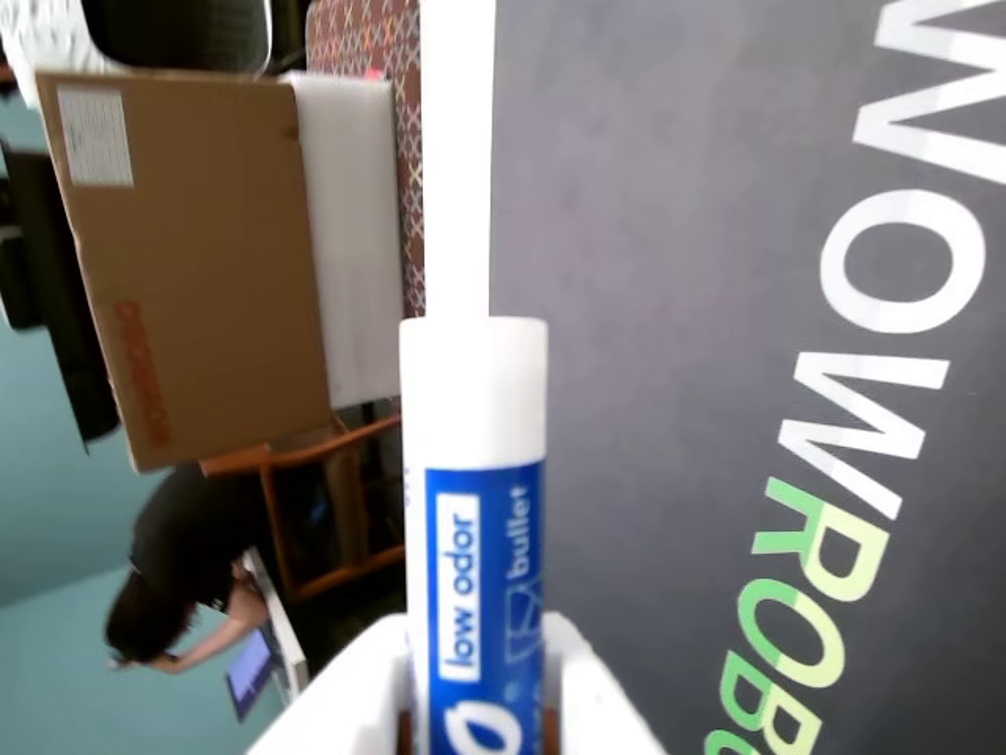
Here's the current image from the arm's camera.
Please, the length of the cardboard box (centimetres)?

37.7

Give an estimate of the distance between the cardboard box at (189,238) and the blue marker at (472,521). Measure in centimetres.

55.5

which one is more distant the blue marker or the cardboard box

cardboard box

